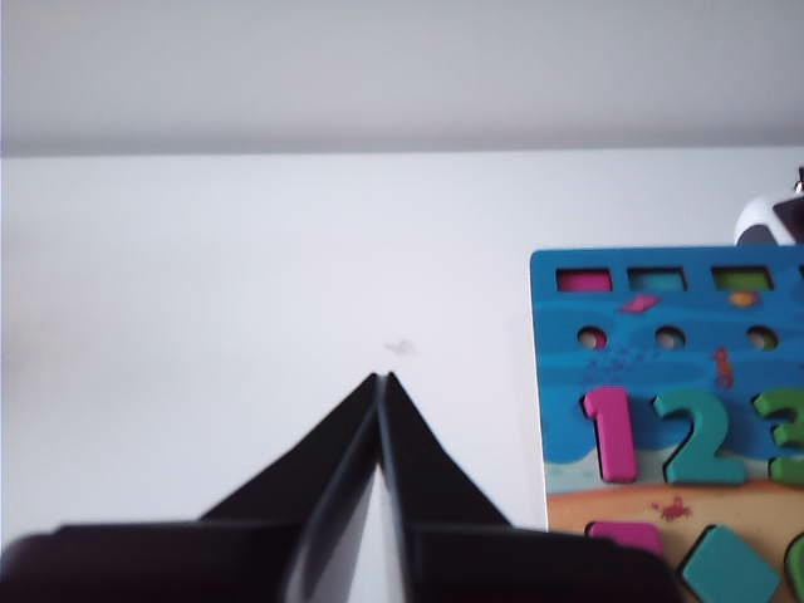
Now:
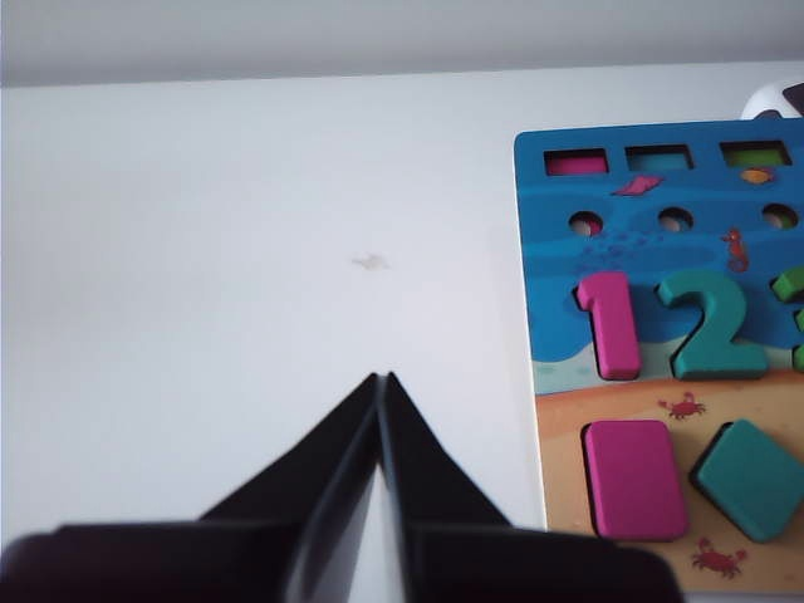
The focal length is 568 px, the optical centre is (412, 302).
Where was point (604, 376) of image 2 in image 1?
[606, 479]
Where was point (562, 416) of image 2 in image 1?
[569, 515]
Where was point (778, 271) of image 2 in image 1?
[758, 390]
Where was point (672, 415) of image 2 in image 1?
[663, 516]
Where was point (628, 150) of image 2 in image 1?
[630, 270]
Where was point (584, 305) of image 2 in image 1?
[590, 414]
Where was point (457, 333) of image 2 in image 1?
[480, 424]
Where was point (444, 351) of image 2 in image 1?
[467, 440]
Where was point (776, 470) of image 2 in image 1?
[749, 572]
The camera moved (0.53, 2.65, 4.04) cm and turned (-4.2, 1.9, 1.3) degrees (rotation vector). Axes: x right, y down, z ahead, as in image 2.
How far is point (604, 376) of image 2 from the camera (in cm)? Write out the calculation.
Same point in image 1: (606, 479)
Lens distortion: small
Corrected for the turn = (606, 479) rotated by (4.2, -1.9, -1.3) degrees = (585, 429)
Shift in y = 429 − 376 = 53 px
Pixels from centre = 429 − 302 = 127 px
Depth = (focal length × move down − pixels from centre × move ahead) / shift = (568 × 2.65 − 127 × 4.04) / 53 = (1505.2 − 513.08) / 53 = 992.12 / 53 = 18.7 cm
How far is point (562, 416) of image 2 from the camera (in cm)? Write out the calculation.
Same point in image 1: (569, 515)
Lens distortion: small
Corrected for the turn = (569, 515) rotated by (4.2, -1.9, -1.3) degrees = (550, 464)
Shift in y = 464 − 416 = 48 px
Pixels from centre = 464 − 302 = 162 px
Depth = (focal length × move down − pixels from centre × move ahead) / shift = (568 × 2.65 − 162 × 4.04) / 48 = (1505.2 − 654.48) / 48 = 850.72 / 48 = 17.7 cm
